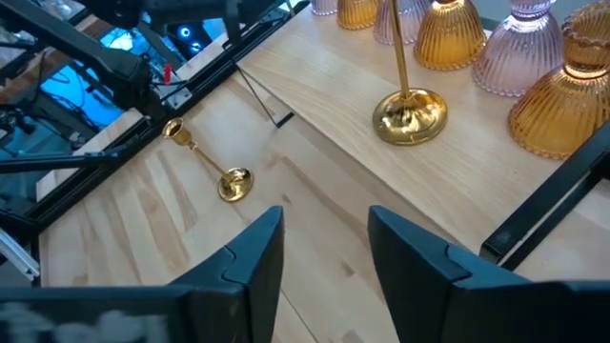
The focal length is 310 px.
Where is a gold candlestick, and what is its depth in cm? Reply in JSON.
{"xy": [235, 181], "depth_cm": 51.6}
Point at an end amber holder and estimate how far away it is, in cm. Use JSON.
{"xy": [559, 112], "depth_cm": 21.2}
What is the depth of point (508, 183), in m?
0.230
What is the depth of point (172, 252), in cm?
49.9
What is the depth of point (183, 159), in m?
0.615
